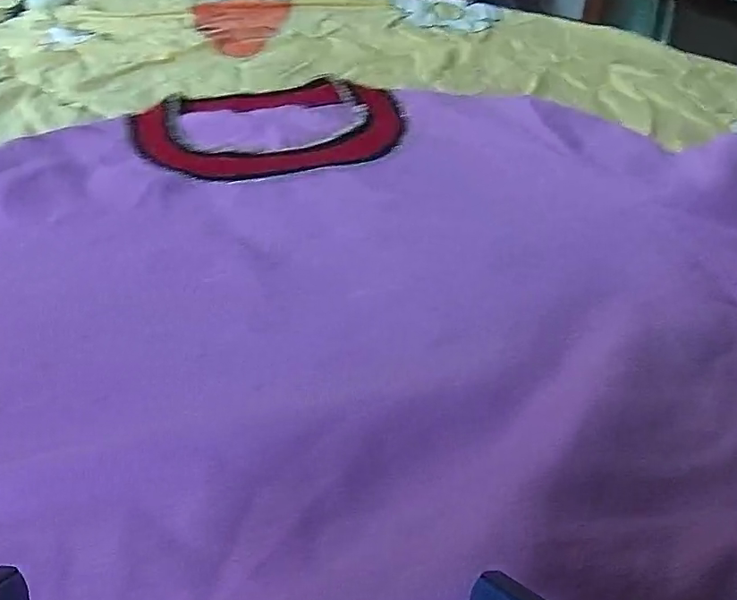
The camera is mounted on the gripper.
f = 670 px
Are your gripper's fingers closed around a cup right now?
No, there is no cup between my gripper's fingers.
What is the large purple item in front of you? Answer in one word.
Shirt
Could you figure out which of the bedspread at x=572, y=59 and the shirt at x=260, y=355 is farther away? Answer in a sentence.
Comparing how far the bedspread at x=572, y=59 and the shirt at x=260, y=355 are from the camera, the farther is the bedspread.
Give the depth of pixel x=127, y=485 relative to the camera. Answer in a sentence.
The camera's distance to pixel x=127, y=485 comes out to 20.7 cm.
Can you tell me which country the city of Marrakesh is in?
Marrakesh is in Morocco.
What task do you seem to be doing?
I seem to be handling a garment laid out flat, perhaps to fold or smooth it.
